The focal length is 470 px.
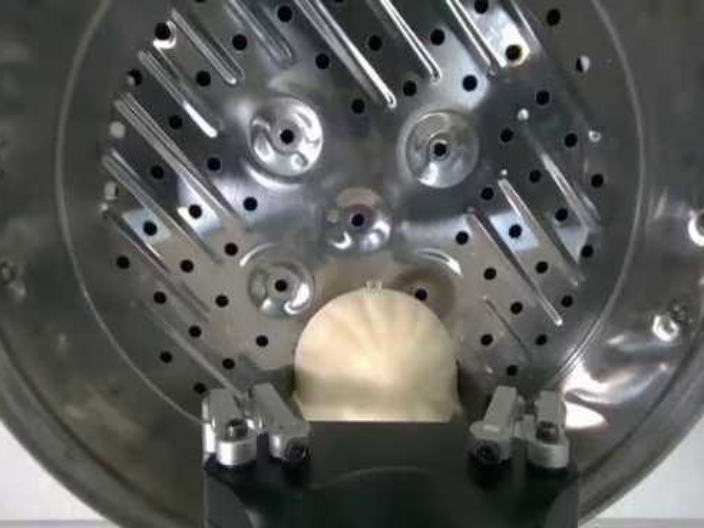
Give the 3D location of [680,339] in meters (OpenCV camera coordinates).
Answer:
(0.138, 0.031, 0.195)

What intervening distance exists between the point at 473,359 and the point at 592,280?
7.3 centimetres

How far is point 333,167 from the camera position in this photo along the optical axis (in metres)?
0.222

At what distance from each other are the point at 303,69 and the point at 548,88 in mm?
112

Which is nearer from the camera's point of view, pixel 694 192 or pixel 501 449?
pixel 501 449

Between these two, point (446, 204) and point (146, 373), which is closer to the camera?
point (446, 204)

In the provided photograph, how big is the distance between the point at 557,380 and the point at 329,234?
0.477 ft

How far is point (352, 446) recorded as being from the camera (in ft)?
0.505

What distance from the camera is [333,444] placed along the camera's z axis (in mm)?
156

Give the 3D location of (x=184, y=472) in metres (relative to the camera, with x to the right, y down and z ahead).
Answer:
(-0.079, 0.099, 0.221)

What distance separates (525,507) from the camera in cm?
12.9

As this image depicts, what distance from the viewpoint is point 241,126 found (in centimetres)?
21.5

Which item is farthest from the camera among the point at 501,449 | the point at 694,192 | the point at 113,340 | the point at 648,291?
the point at 113,340

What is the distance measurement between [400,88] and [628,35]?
0.329 feet

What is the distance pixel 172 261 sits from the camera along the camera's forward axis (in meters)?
0.234

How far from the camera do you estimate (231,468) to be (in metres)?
0.142

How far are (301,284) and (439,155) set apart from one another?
0.303 feet

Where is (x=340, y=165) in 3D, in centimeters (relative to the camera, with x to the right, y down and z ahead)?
(-0.5, -4.6, 22.1)

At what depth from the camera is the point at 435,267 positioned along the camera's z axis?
238mm

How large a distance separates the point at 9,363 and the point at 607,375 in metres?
0.256

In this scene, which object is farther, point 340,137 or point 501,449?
point 340,137

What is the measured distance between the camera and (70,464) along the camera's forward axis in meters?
0.183

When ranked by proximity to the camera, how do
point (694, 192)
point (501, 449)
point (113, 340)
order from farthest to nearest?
point (113, 340)
point (694, 192)
point (501, 449)
